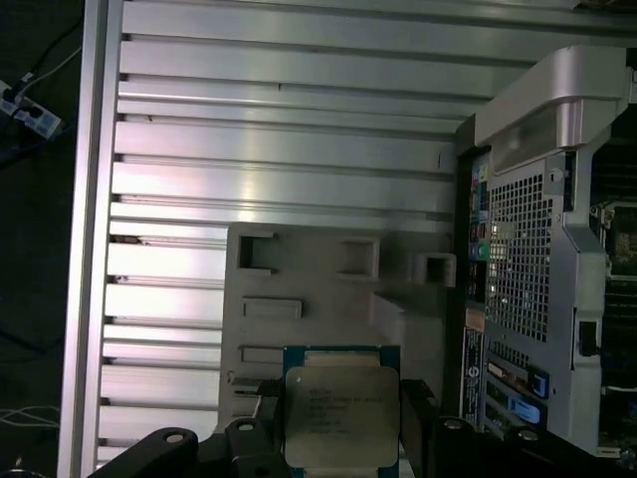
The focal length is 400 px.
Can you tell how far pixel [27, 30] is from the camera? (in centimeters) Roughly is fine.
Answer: 116 cm.
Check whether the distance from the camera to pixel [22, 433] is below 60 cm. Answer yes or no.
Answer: No.
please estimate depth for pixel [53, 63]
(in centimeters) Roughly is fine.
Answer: 116 cm.
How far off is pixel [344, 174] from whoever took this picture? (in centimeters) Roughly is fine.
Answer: 39 cm.
